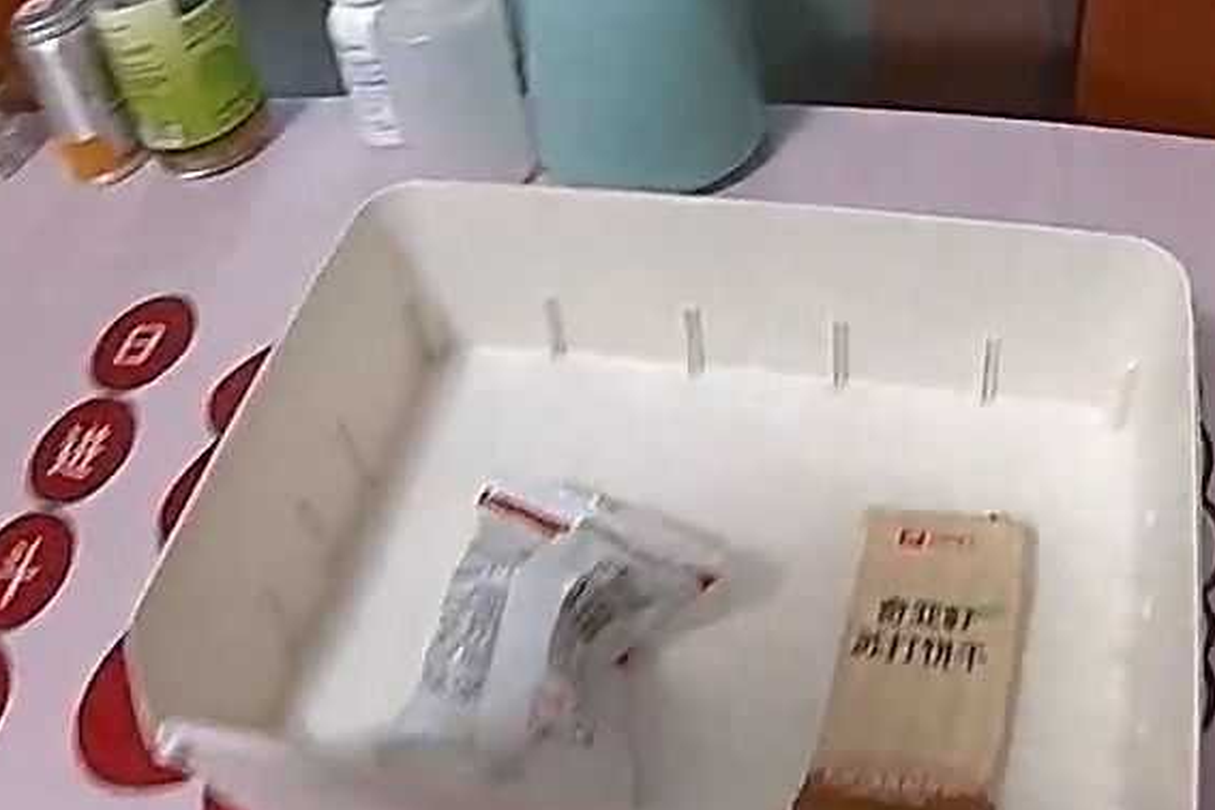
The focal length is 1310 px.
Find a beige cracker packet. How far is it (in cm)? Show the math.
Position in the image: (913, 733)
Edges: (838, 657), (1013, 695)
Size in pixels = sqrt((1013 - 838)^2 + (695 - 657)^2) = 179 px
Actual size ≈ 5.9 cm
Depth = focal length * actual size / size in pixels = 1310 * 5.9 / 179 = 43.2 cm
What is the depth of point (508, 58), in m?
0.574
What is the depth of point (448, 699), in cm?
40.3
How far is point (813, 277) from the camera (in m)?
0.485
